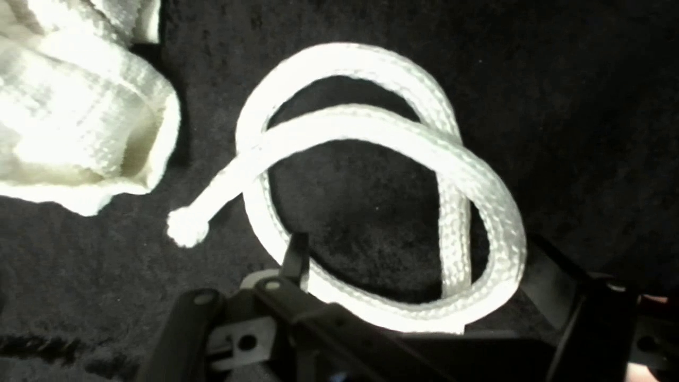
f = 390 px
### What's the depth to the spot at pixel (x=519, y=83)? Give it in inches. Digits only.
6.1

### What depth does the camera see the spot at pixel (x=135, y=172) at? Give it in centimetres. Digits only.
18.4

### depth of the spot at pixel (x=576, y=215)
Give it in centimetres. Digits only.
16.8

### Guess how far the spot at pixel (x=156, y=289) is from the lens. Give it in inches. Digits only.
9.3

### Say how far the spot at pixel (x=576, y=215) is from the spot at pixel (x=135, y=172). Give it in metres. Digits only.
0.201

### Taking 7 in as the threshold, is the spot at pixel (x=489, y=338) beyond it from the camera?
no

